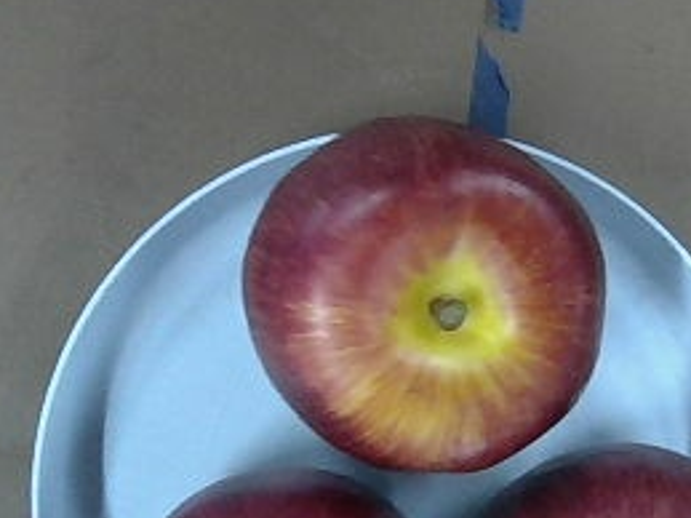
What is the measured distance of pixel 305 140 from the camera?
0.314 metres

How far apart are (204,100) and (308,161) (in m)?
0.063

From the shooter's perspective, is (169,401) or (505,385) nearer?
(505,385)

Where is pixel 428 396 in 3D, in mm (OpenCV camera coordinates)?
(17, 27, 245)

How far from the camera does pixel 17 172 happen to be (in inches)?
12.33

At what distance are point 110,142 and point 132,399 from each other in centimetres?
6.4

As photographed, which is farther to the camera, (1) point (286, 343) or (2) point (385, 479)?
(2) point (385, 479)

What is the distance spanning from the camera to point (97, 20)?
31.1cm

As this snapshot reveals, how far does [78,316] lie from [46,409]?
0.029 meters

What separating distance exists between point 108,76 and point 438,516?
0.136 metres

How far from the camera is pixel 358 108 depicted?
31.5 cm

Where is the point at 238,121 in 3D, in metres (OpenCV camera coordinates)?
(-0.026, -0.034, 0.313)

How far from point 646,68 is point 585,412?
0.089m

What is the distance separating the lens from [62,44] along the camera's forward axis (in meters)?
0.312

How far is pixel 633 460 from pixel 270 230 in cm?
9.5

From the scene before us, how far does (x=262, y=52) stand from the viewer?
0.313 metres

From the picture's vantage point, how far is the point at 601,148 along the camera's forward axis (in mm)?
315

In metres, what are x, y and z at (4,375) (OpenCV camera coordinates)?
(-0.086, 0.030, 0.316)

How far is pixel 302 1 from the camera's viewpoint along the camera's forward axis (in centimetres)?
31.2

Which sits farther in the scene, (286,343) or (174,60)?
(174,60)

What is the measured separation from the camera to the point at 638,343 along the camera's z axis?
0.312 meters
